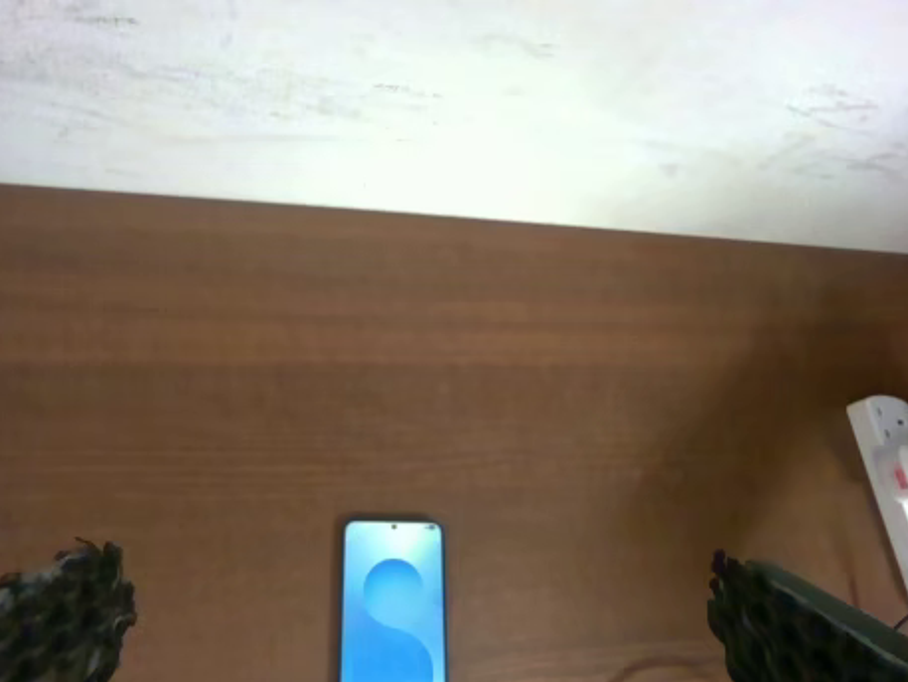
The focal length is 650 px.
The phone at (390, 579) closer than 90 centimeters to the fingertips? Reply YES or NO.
YES

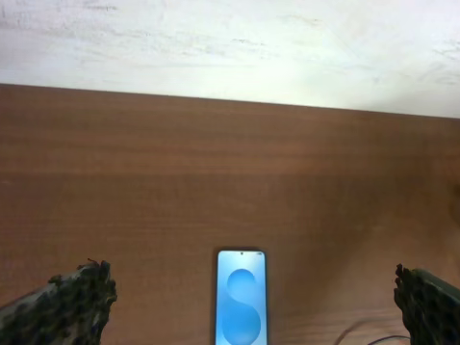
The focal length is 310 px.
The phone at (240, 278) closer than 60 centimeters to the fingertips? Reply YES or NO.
YES

